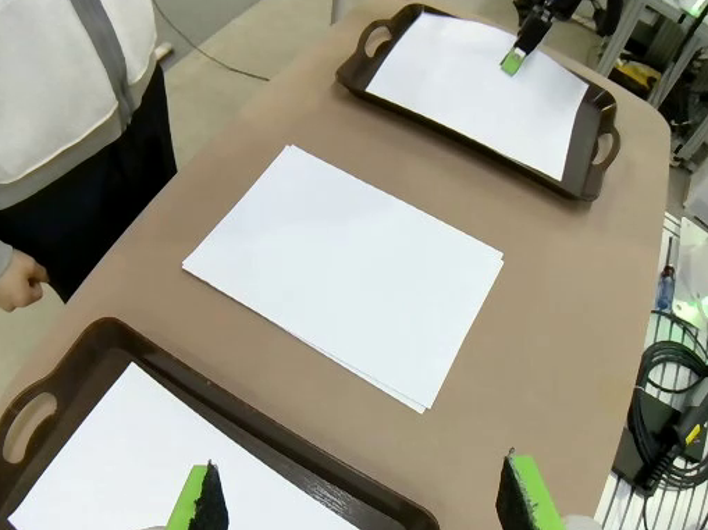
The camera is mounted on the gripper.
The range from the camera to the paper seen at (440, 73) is 0.69 m.
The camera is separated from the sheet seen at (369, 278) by 0.54 m.
